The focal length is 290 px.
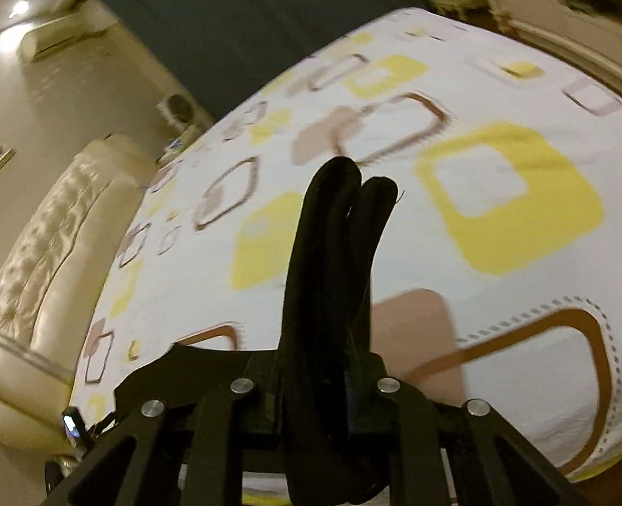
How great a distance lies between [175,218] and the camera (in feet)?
3.35

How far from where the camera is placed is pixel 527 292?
0.24 m

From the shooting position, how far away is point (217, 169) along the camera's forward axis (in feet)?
3.38

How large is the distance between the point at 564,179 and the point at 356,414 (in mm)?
397

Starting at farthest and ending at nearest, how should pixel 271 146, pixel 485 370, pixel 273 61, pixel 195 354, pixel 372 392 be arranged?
pixel 273 61, pixel 271 146, pixel 195 354, pixel 485 370, pixel 372 392

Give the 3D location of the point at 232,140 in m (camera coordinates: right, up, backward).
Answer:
(-0.330, 0.469, -1.142)

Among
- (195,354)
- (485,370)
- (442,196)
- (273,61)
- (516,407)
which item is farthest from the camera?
(273,61)

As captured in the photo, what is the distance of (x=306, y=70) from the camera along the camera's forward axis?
118.0 centimetres

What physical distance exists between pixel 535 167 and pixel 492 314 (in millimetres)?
221

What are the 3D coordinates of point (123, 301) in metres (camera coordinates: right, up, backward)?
(-0.702, -0.177, -0.928)

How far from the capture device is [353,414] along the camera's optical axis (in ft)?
0.23

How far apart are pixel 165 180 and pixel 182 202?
64.1 cm

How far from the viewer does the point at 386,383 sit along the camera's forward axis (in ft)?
0.26

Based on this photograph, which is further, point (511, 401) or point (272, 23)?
point (272, 23)

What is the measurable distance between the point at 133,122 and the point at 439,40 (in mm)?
2563

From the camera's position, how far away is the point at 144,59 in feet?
7.61

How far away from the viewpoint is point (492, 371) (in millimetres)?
231

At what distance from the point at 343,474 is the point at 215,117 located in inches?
135.06

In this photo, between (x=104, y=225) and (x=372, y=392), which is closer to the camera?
(x=372, y=392)

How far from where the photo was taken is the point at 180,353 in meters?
0.53

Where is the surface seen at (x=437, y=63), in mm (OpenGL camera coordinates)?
(322, 489, -588)

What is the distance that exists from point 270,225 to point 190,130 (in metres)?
2.09

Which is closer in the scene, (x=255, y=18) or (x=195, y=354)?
(x=195, y=354)
